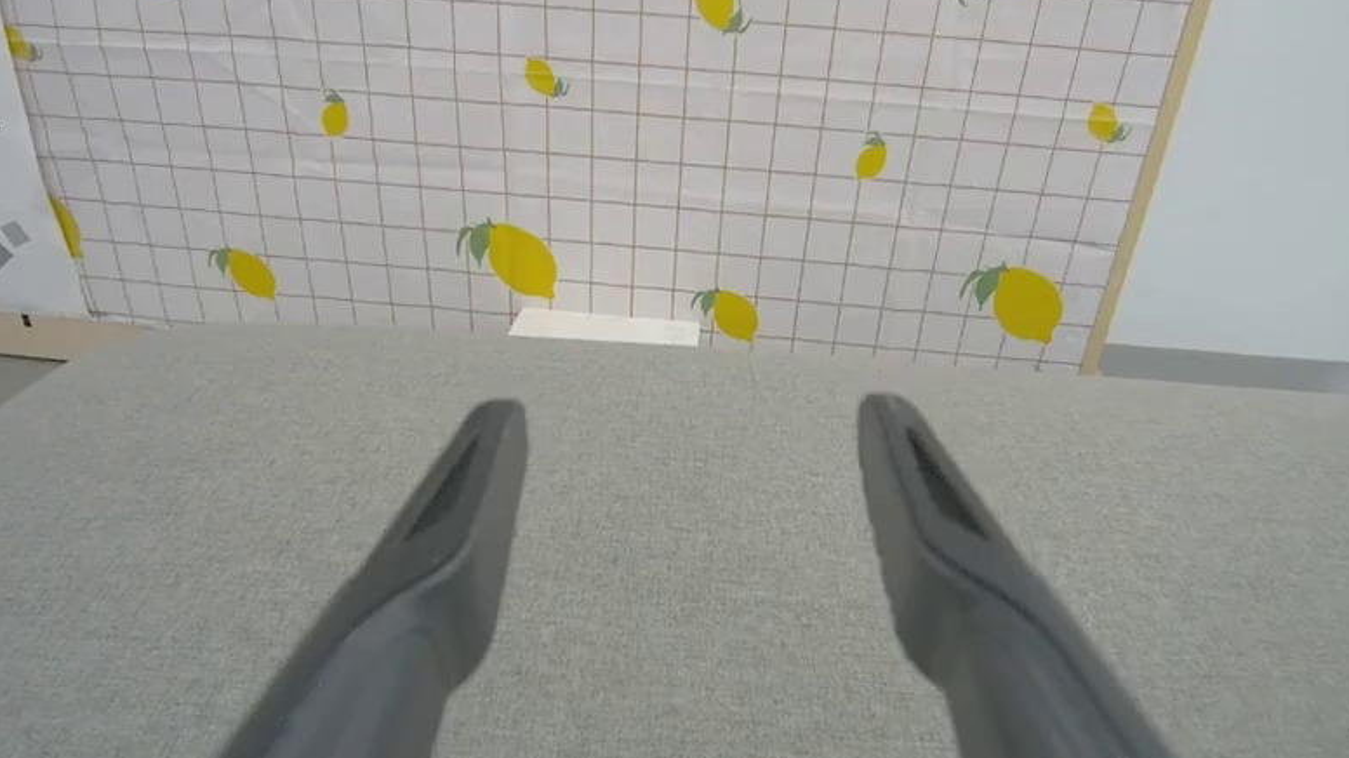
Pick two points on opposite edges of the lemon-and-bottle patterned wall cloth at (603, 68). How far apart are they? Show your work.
Real size ≈ 124.3 cm
Edge pixels: (21, 68), (1170, 68)
Size in the image = 1170 − 21 = 1149 px
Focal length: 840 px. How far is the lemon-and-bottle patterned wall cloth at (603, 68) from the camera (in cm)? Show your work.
Distance from the camera = focal length × real size ÷ size in the image = 840 × 124.3 ÷ 1149 = 90.9 cm
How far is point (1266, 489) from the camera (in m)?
0.377
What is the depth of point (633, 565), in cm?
31.2
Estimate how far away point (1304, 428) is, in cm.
44.3
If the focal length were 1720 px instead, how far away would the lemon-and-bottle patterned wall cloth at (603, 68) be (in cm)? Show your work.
Distance from the camera = focal length × real size ÷ size in the image = 1720 × 124.3 ÷ 1149 = 186.1 cm
